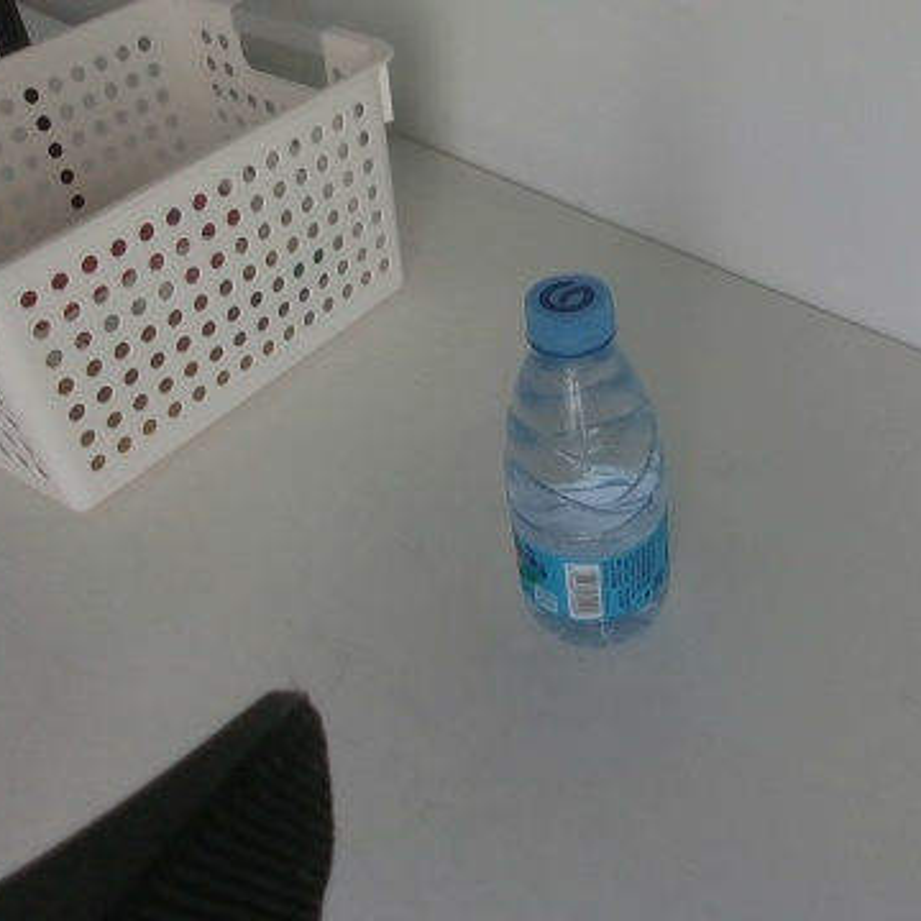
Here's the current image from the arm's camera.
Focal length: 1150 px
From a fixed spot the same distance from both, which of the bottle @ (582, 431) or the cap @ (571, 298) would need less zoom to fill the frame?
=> the bottle
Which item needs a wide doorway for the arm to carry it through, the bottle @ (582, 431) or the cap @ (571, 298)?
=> the bottle
